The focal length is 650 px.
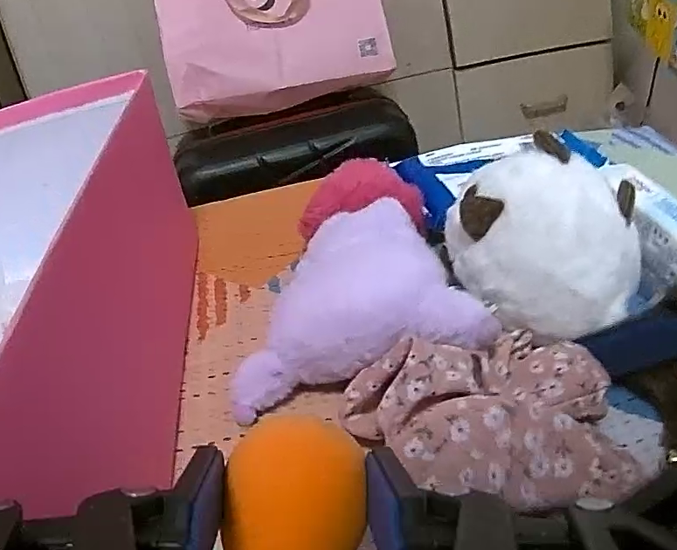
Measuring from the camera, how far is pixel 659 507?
0.413 ft

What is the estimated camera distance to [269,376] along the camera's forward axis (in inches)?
9.94

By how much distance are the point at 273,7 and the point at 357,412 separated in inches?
30.38

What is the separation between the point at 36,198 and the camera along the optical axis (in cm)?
35.8

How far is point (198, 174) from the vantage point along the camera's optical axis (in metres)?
0.874

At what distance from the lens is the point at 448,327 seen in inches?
9.28

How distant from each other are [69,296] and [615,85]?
1258mm

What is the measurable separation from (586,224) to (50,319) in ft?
0.604

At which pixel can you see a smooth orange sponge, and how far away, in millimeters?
[296,515], 137 millimeters

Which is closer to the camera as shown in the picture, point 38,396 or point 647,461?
point 38,396

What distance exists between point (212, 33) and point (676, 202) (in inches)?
29.43

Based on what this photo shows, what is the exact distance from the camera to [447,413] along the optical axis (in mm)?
193

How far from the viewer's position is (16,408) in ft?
0.415

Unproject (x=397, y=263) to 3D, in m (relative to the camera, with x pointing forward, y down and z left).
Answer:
(0.258, -0.005, -0.024)

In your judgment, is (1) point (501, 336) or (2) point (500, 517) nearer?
(2) point (500, 517)

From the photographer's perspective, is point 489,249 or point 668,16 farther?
point 668,16

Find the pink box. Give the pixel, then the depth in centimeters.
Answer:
(73,312), 17.0 centimeters

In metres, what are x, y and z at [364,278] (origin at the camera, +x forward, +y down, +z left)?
(0.256, 0.001, -0.010)

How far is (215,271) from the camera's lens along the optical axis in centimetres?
35.9
